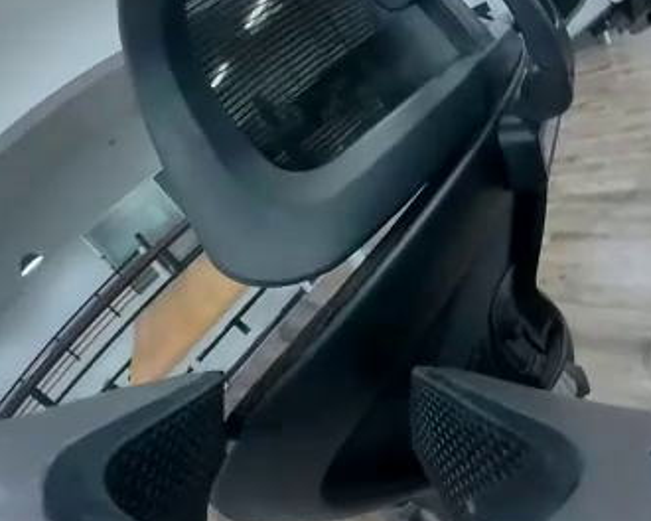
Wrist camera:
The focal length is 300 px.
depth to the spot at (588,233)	1.12 m.
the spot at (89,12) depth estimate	1.27 m.
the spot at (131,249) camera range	6.81 m.
